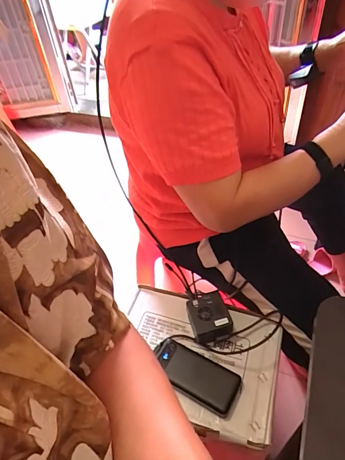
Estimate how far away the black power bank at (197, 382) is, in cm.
61.7
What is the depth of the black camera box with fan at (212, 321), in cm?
67.4
